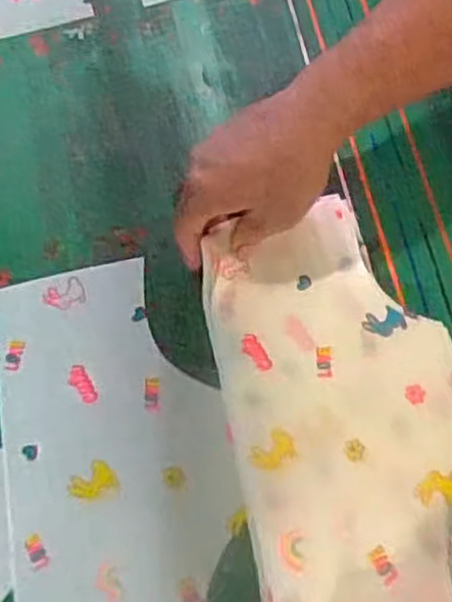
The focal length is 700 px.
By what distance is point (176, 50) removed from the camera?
575 millimetres

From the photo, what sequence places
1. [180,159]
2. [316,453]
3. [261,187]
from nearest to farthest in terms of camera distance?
[261,187] < [316,453] < [180,159]

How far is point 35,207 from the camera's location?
576 millimetres

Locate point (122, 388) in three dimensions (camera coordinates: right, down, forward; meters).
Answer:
(-0.070, 0.056, 0.546)

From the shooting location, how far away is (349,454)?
19.72 inches

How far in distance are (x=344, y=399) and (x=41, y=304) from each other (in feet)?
0.769

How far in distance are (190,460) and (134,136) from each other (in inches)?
9.73

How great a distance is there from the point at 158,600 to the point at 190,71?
379 mm

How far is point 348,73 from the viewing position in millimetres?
424

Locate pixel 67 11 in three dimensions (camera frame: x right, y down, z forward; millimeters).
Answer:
(-140, -252, 596)

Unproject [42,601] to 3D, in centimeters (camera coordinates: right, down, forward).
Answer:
(-11.2, 18.3, 53.4)

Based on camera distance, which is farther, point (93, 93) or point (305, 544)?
point (93, 93)

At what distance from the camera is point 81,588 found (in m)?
0.533

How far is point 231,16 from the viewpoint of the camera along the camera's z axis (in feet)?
1.882

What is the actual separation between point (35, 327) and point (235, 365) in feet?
0.507

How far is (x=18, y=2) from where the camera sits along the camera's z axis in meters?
0.604

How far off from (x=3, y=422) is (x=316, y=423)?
0.728 ft

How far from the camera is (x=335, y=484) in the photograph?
50.0 cm

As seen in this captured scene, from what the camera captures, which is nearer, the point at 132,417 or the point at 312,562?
the point at 312,562

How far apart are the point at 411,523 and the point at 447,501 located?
27 mm

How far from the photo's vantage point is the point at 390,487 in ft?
1.620

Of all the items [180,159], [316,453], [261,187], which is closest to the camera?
[261,187]
